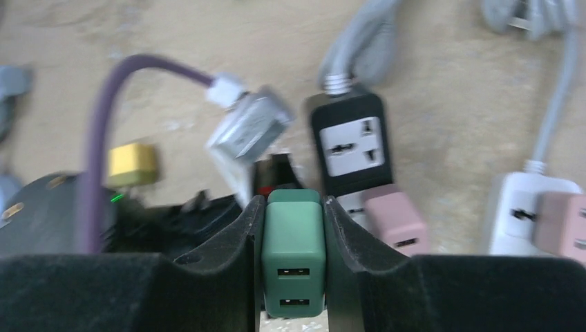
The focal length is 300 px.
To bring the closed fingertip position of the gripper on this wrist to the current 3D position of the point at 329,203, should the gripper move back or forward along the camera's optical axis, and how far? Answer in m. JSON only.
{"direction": "back", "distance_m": 0.021}

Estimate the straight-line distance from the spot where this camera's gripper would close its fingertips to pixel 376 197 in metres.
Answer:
0.065

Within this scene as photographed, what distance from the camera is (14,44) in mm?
432

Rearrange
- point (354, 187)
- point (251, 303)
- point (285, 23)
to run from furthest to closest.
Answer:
point (285, 23)
point (354, 187)
point (251, 303)

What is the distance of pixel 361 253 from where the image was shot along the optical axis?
0.079 m

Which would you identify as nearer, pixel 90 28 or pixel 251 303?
pixel 251 303

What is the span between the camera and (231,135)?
0.169 meters

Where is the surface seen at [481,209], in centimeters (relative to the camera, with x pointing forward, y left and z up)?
(25.2, -15.5, -3.3)

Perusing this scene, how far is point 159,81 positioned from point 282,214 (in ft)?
1.019

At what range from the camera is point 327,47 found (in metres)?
0.298

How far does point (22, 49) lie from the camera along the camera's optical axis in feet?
1.401

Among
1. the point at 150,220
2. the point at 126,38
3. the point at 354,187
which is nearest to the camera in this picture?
the point at 150,220

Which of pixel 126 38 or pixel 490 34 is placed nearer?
pixel 490 34

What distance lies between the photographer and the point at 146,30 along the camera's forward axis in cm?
36.5

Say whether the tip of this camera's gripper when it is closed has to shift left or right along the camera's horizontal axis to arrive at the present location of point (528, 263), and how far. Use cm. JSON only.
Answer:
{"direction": "right", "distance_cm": 2.8}

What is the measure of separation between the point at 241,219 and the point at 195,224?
105 mm

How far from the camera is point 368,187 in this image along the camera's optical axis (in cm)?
20.0

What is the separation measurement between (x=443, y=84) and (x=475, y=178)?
3.43 inches

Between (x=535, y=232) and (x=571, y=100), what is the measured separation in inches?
4.59

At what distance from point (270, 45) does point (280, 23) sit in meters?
0.024

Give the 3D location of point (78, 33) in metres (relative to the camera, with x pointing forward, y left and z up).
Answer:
(0.398, 0.296, 0.184)

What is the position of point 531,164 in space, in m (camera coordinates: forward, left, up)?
(0.232, -0.182, 0.005)

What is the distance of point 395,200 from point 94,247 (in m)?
0.157

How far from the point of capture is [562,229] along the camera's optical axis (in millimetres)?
178

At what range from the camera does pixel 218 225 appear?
203 mm

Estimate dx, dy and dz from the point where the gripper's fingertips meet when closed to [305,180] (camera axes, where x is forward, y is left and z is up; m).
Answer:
(0.148, -0.008, 0.006)

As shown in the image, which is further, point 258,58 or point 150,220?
point 258,58
